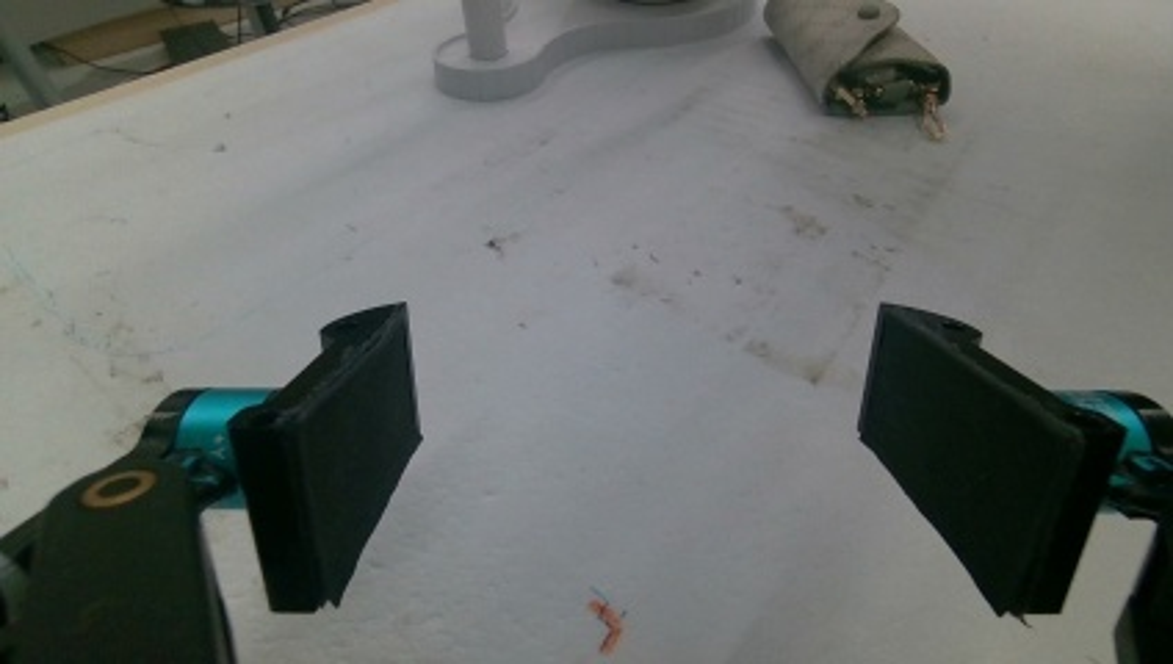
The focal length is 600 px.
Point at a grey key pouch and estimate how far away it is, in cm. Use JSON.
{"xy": [872, 76], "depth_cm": 27.7}
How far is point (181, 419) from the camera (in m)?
0.077
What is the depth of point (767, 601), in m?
0.132
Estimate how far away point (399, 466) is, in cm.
9.9
